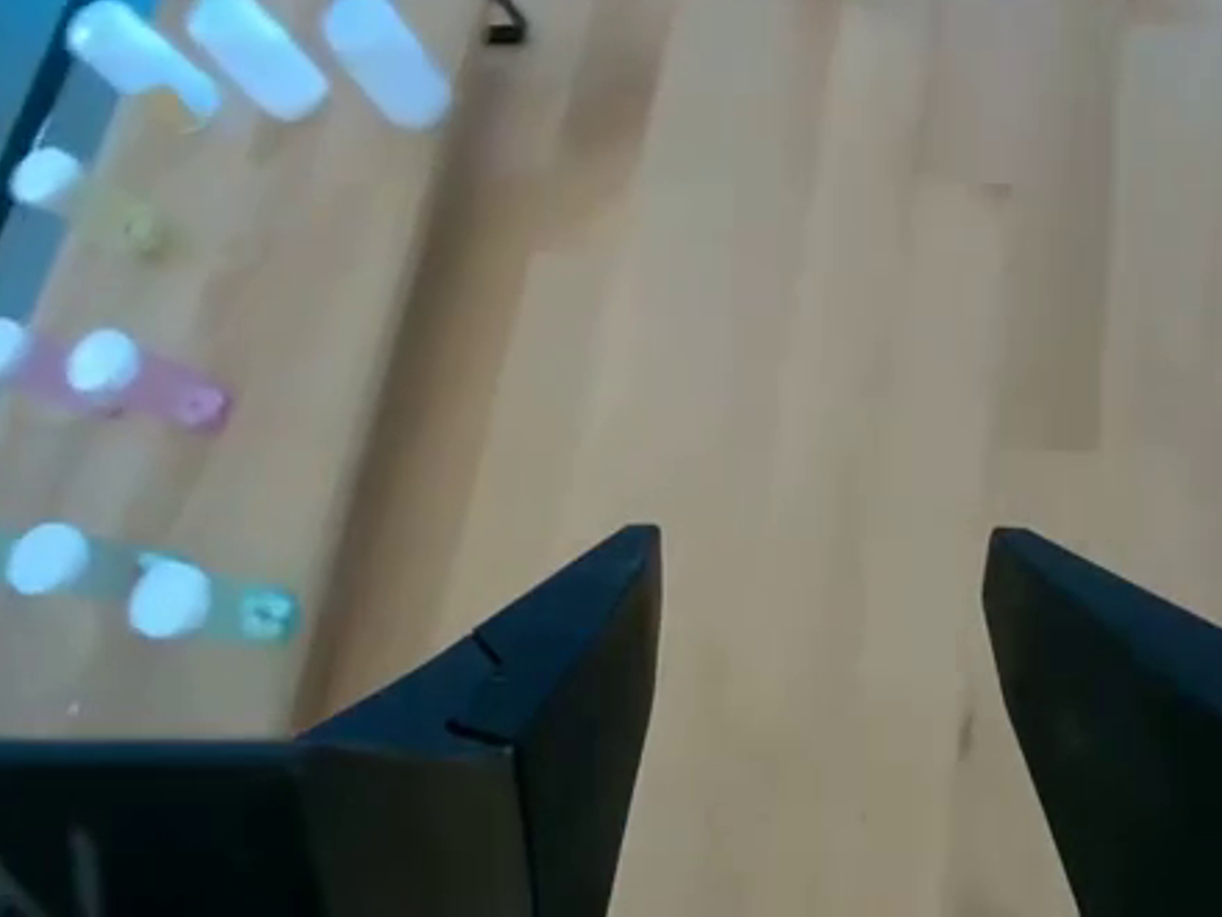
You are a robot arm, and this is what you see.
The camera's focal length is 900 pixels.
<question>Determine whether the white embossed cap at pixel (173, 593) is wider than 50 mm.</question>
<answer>no</answer>
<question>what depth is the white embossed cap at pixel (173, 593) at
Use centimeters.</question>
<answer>32.0 cm</answer>
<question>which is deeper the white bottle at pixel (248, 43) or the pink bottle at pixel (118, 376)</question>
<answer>the white bottle</answer>
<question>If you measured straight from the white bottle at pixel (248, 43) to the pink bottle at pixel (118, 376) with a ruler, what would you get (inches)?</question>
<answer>6.6 in</answer>
